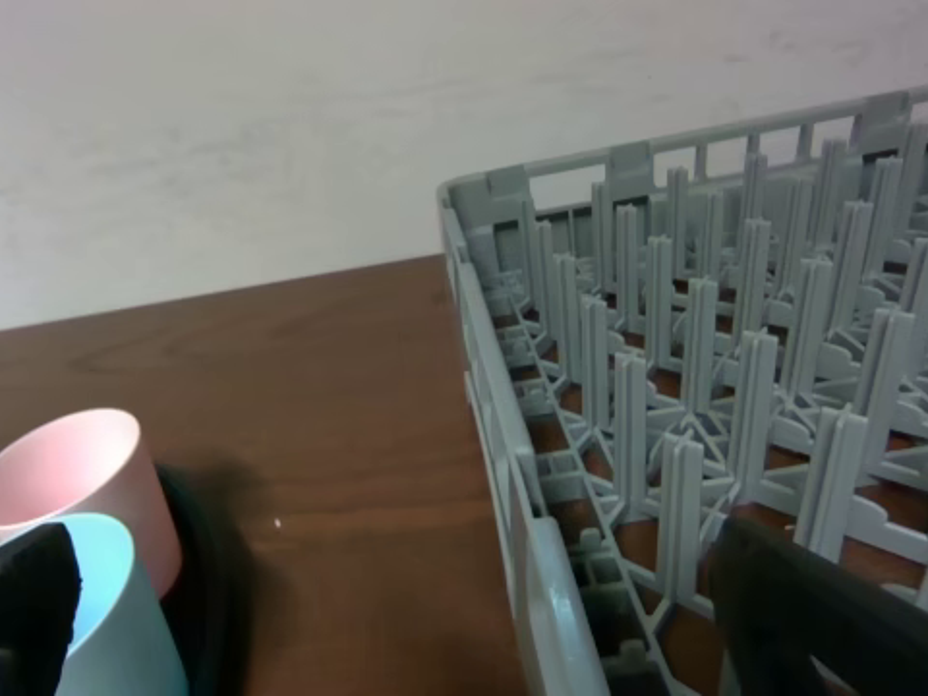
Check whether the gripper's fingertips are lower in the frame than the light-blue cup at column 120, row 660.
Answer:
no
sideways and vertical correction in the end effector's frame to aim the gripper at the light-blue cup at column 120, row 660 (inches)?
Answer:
3.6 to the left / 4.3 down
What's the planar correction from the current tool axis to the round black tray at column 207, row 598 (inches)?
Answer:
3.3 to the left / 5.8 down
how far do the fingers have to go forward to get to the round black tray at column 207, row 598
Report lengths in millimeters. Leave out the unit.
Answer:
134
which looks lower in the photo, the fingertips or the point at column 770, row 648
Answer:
the point at column 770, row 648
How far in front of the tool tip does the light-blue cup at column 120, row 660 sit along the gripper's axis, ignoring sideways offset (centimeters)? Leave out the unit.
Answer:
7.3
